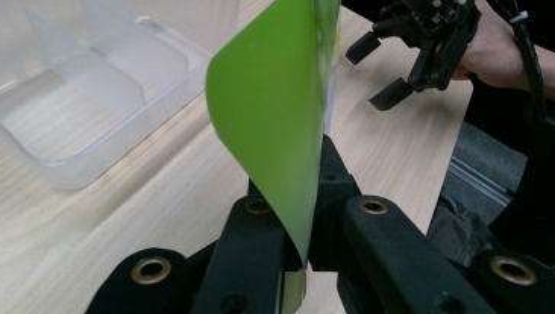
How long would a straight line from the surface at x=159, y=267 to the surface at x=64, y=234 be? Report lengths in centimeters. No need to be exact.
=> Roughly 21 centimeters.
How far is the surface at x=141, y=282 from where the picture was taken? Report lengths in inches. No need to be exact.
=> Roughly 2 inches.
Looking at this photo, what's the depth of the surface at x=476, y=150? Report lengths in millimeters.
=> Roughly 1340 millimeters.
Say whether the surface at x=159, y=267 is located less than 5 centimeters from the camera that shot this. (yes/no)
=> No.
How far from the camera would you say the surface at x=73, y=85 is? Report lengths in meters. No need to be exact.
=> Roughly 0.30 meters.
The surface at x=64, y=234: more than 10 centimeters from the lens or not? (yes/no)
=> Yes.
